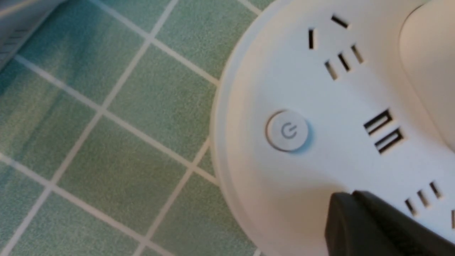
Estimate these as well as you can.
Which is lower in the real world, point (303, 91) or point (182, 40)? point (182, 40)
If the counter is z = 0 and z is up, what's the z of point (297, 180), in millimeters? 30
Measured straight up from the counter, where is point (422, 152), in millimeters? 31
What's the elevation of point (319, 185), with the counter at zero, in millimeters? 30
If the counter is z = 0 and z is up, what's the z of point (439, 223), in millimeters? 30
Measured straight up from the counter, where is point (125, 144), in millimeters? 0
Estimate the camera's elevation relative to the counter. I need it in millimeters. 147
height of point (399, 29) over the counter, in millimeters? 31
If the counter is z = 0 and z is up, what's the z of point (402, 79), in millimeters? 32
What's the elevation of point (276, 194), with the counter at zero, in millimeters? 30
